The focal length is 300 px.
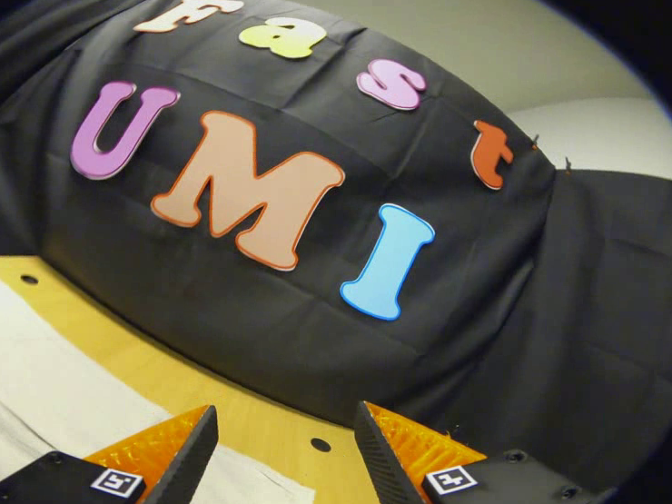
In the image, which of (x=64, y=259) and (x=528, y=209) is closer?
(x=64, y=259)

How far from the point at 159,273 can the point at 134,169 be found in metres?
0.308

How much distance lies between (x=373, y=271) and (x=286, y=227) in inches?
10.12

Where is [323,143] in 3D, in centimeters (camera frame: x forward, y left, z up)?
(68.8, 2.1, 30.9)

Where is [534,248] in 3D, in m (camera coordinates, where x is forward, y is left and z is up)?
(1.044, -0.866, 0.047)

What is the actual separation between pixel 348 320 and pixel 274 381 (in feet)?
0.888

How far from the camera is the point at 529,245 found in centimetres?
102.7

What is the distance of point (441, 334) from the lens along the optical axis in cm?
83.3

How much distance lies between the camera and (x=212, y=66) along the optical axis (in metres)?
0.599

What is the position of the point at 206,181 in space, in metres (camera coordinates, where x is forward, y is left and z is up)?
(0.603, 0.288, 0.192)

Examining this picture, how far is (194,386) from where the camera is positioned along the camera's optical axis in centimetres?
54.6

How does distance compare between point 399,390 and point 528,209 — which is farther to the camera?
point 528,209

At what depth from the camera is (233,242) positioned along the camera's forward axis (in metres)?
0.635

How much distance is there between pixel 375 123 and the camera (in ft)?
2.451

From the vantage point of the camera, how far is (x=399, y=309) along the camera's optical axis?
30.48 inches

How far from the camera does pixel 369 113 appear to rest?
74.2 cm

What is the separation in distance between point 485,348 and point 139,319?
114.8cm

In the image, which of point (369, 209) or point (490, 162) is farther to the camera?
point (490, 162)

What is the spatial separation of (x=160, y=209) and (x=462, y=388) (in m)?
1.177

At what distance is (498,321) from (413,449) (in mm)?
1041

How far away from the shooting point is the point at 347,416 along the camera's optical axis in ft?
2.405
